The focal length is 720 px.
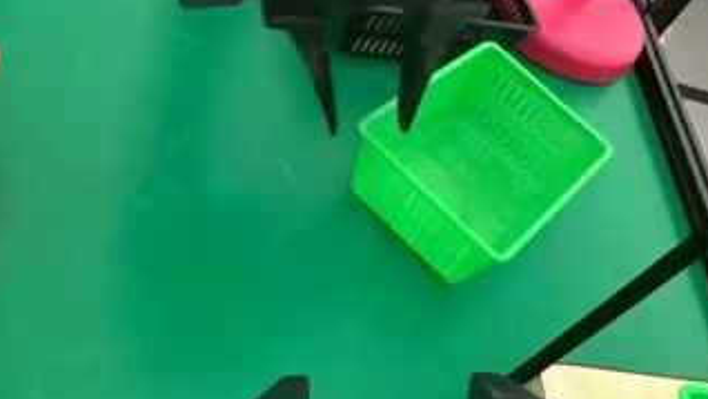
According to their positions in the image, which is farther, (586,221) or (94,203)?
(586,221)

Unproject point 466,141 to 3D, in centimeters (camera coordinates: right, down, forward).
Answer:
(7.6, -3.8, 50.7)

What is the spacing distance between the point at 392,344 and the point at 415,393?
0.099 feet

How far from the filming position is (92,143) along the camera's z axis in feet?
1.334

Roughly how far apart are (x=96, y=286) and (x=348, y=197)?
16.5 cm

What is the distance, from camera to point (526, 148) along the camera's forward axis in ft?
1.631

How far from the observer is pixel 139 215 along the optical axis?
0.390 meters

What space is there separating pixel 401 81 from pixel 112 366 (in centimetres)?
20.3

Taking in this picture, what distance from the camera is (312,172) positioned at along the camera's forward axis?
1.487ft

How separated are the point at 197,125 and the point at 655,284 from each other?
273mm

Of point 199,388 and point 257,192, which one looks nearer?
point 199,388

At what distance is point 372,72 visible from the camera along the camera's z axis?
53.0 cm

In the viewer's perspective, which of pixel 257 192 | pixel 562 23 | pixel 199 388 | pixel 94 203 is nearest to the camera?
pixel 199 388

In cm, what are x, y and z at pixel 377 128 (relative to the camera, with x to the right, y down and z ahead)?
(1.3, -4.0, 43.0)

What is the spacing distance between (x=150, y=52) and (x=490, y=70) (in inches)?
8.66

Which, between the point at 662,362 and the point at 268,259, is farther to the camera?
the point at 662,362

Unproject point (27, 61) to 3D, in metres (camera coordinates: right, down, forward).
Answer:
(-0.192, -0.081, 0.425)

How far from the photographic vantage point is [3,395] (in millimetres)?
307

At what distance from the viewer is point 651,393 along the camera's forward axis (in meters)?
0.381

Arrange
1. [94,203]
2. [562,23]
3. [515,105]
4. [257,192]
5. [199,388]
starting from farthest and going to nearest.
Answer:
[562,23]
[515,105]
[257,192]
[94,203]
[199,388]

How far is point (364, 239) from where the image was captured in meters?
0.436

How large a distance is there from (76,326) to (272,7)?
176 millimetres

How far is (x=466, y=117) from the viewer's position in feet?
1.676
